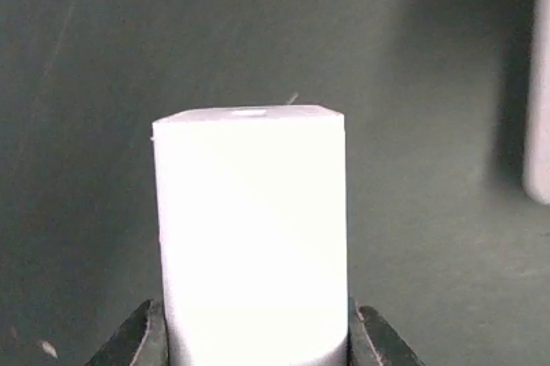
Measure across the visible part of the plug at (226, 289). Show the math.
Real span ≈ 2.9 cm
Opposite edges: (162, 291), (346, 287)
Apparent span = √((346 - 162)² + (291 - 287)²) = 184 px
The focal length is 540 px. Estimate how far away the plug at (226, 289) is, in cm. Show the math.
Distance from the camera = focal length × real span / apparent span = 540 × 2.9 / 184 = 8.5 cm
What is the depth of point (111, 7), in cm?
20.3
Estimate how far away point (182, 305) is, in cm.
8.2
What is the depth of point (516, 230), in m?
0.201
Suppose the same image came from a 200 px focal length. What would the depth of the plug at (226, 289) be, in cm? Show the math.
Distance from the camera = focal length × real span / apparent span = 200 × 2.9 / 184 = 3.2 cm
